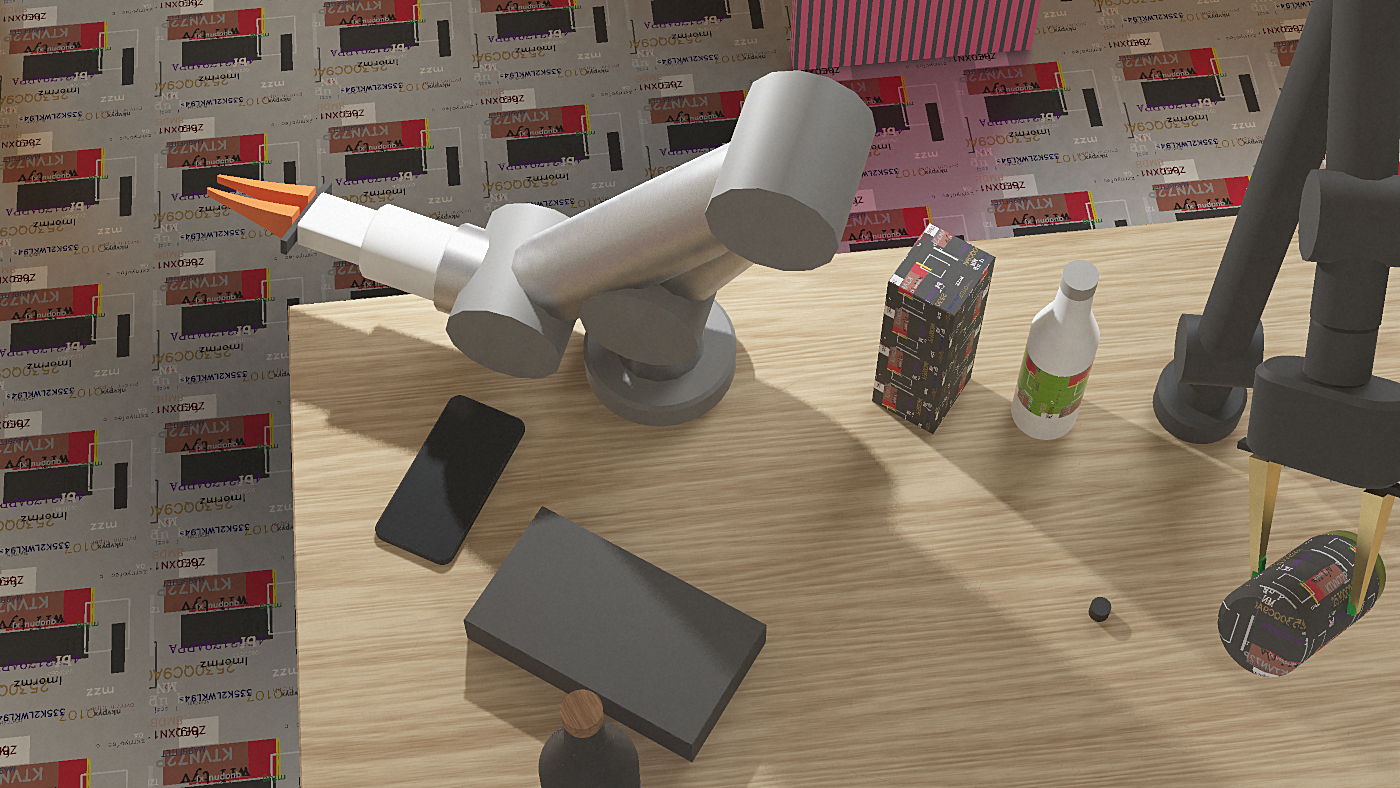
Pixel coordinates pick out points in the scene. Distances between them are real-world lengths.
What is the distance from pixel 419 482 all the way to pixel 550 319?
0.200 m

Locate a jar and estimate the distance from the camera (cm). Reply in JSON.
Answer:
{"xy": [1295, 605], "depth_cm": 152.1}

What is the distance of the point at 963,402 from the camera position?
206.0 centimetres

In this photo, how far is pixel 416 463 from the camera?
2020mm

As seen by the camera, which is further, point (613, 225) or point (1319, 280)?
point (613, 225)

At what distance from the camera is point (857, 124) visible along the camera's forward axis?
1.745 meters

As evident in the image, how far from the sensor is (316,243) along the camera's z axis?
6.594 feet

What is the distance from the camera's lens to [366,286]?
10.590 feet

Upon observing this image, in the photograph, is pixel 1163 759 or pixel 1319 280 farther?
pixel 1163 759

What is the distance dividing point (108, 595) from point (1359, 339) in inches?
77.12

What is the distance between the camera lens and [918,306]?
188.5cm

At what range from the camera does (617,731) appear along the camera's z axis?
1.686m

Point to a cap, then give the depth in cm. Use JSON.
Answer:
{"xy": [1099, 609], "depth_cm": 194.3}

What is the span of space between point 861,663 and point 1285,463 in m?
0.510

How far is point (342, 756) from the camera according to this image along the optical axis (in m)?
1.892

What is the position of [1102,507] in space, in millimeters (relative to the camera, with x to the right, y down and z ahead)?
(360, 101, 2007)

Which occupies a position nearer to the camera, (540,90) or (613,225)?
(613,225)

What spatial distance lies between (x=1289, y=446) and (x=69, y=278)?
7.086ft

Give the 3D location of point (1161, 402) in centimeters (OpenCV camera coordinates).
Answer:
(41.6, 0.8, 202.5)
